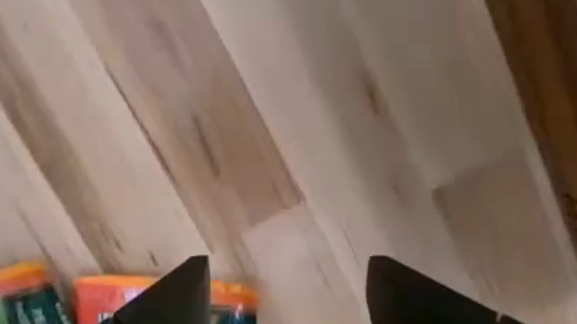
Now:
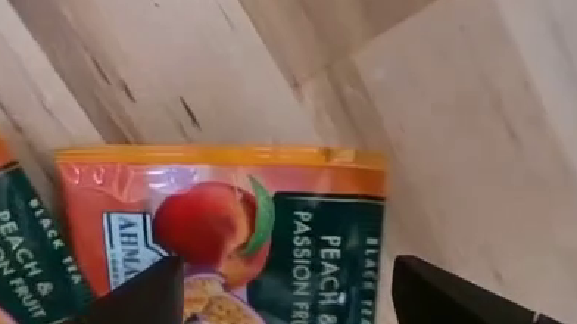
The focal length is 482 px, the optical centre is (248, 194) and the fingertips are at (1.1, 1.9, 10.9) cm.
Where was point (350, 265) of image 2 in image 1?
out of view
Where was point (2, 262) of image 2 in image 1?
out of view
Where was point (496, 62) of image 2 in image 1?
[316, 243]
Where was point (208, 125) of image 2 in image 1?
[163, 266]
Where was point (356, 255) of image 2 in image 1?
out of view
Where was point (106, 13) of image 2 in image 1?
[110, 205]
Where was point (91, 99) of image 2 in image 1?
[97, 249]
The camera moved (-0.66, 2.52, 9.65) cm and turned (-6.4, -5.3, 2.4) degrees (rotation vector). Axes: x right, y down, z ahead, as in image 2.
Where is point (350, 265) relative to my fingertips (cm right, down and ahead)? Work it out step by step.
Same point in image 1: out of view, so can't triangulate
Depth by eye ≈ 12.2 cm
Right of the camera = (x − centre x) × depth ÷ focal length = (350 − 248) × 12.2 ÷ 482 = 2.6 cm
Down from the camera = (y − centre y) × depth ÷ focal length = (265 − 194) × 12.2 ÷ 482 = 1.8 cm
From the fingertips = (right, down, depth) − fingertips = (2.6, 1.8, 12.2) − (1.1, 1.9, 10.9) = (1.5, -0.1, 1.3) cm
Is that point where the fingertips would close? maybe
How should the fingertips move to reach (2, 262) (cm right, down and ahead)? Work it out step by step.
Same point in image 1: out of view, so can't triangulate
Depth by eye ≈ 12.7 cm
Right of the camera = (x − centre x) × depth ÷ focal length = (2 − 248) × 12.7 ÷ 482 = -6.5 cm
Down from the camera = (y − centre y) × depth ÷ focal length = (262 − 194) × 12.7 ÷ 482 = 1.8 cm
From the fingertips = (right, down, depth) − fingertips = (-6.5, 1.8, 12.7) − (1.1, 1.9, 10.9) = (-7.6, -0.1, 1.8) cm
Is that point where the fingertips would close? no
